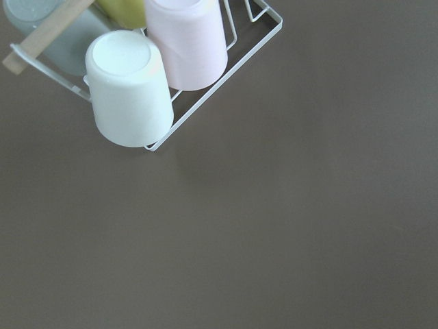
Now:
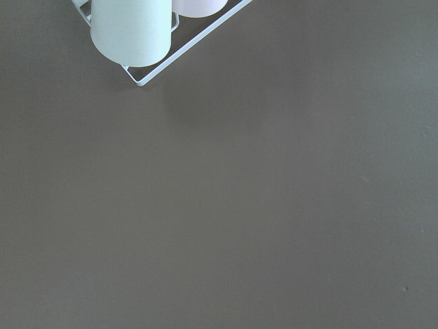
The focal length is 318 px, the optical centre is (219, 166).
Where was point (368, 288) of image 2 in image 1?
out of view
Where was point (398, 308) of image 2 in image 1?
out of view
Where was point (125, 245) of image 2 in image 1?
out of view
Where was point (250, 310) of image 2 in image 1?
out of view
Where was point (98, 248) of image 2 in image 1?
out of view
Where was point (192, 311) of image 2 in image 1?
out of view
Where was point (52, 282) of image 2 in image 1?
out of view
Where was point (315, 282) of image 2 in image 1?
out of view
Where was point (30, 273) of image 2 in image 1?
out of view
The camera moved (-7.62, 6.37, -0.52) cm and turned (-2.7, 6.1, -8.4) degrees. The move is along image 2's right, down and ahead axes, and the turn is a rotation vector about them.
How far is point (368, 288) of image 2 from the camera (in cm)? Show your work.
Same point in image 1: out of view, so can't triangulate
Depth by eye: about 37.6 cm
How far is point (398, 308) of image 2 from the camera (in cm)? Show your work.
Same point in image 1: out of view, so can't triangulate
Depth by eye: about 37.5 cm
